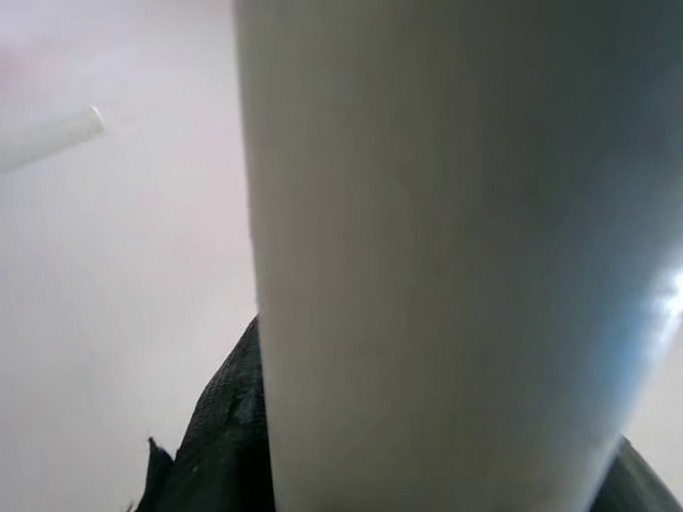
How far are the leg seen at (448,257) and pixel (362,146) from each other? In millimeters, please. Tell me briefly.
Roughly 21 millimeters in a straight line.
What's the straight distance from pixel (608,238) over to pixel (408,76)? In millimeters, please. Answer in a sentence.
My estimate is 36 millimeters.
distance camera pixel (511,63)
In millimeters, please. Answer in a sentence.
The camera is 56 millimeters from pixel (511,63).
